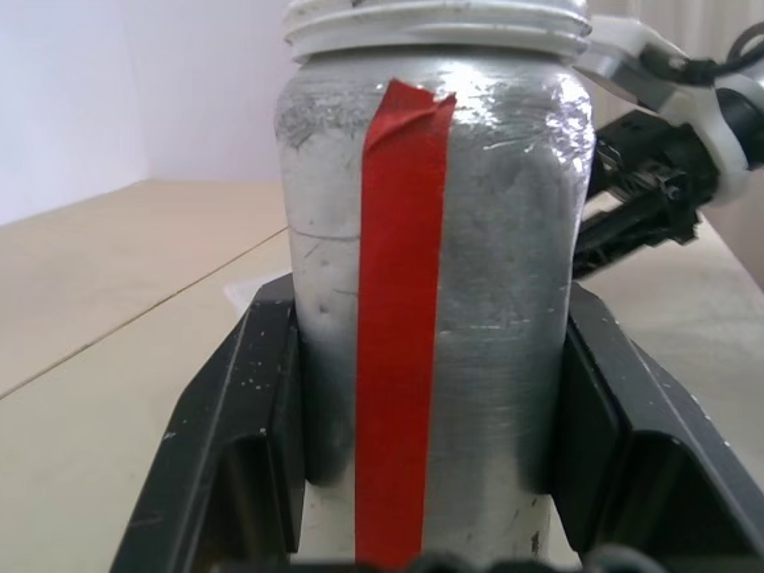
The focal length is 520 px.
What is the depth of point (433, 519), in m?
0.070
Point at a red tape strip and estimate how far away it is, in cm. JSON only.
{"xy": [404, 163], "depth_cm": 5.9}
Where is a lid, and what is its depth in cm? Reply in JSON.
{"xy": [418, 8], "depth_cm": 5.7}
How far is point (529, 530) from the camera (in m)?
0.077
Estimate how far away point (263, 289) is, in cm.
8.0
